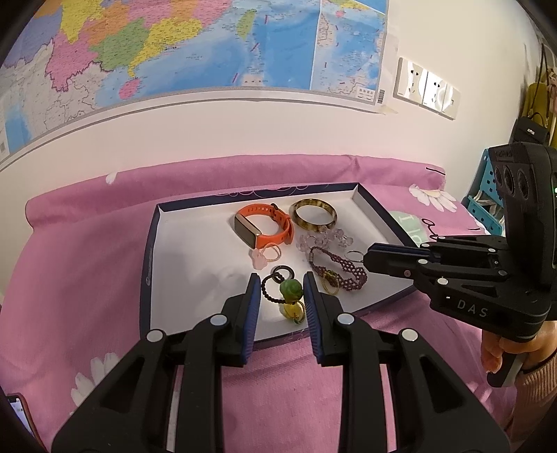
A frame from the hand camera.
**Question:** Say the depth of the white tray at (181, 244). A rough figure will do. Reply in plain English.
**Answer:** I'd estimate 9 inches.

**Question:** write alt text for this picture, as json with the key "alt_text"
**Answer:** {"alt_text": "a black gripper reaching over a tray of bands and small trinkets on a pink flowered cloth, with a colourful map on the wall behind"}

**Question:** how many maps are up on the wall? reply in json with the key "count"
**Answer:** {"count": 1}

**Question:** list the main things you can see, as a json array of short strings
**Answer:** ["black gripper", "white tray with dark rim", "orange band", "brown ring-shaped band", "green bead", "patterned reddish strap", "pink floral tablecloth", "wall map", "wall sockets", "hand"]

